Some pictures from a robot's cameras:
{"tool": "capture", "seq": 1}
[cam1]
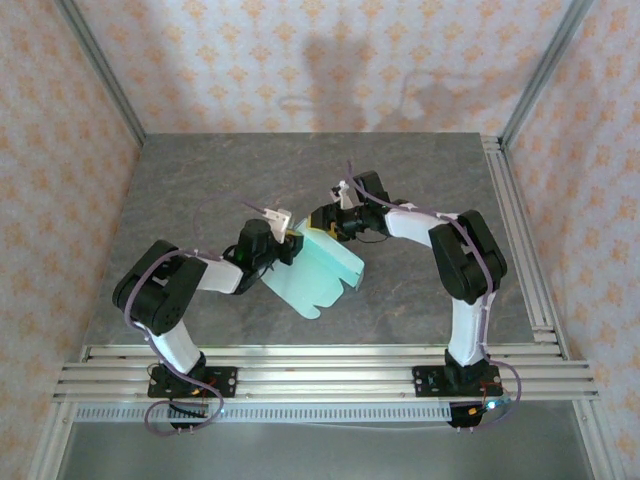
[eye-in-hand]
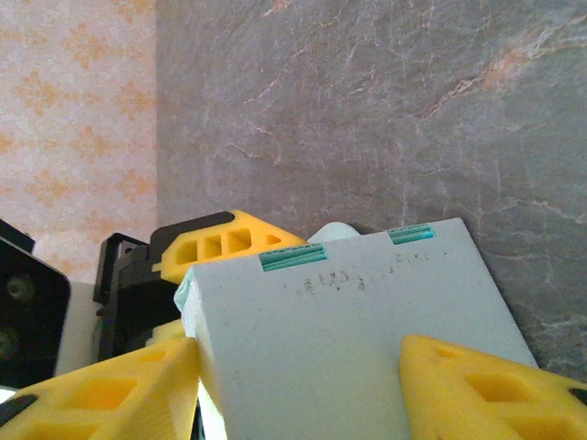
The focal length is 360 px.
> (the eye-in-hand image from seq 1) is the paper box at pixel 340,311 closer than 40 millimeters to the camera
Nope.
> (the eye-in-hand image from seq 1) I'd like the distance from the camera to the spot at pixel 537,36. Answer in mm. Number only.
109
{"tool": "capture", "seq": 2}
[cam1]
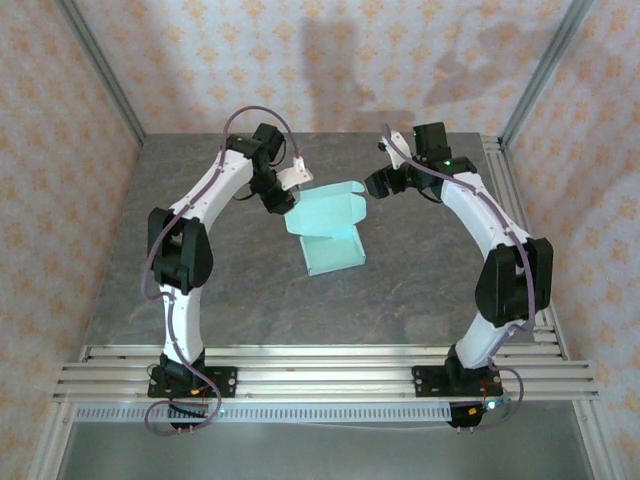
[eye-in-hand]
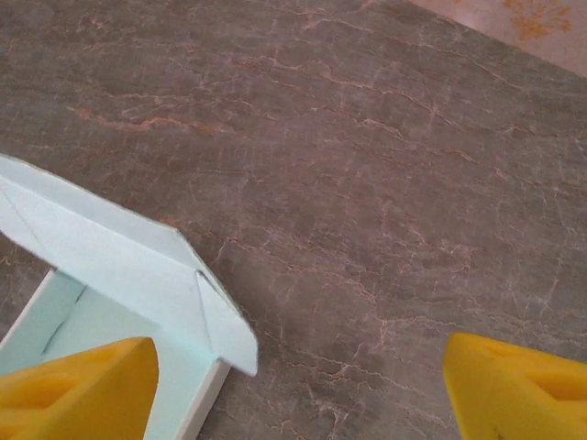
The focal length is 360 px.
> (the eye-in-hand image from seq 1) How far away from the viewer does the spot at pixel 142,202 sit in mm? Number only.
632
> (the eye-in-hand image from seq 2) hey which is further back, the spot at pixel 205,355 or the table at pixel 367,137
table at pixel 367,137
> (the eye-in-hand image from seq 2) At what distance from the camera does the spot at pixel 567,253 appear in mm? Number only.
277
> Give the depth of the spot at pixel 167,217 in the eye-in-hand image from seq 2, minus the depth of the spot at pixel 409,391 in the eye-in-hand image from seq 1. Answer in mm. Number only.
237
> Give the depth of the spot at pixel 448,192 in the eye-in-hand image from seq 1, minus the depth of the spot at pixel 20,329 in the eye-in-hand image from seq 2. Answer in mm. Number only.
-123
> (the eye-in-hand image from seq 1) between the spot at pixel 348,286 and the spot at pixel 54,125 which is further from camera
spot at pixel 54,125
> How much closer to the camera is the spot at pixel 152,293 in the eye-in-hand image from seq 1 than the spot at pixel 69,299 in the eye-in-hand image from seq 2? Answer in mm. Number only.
142
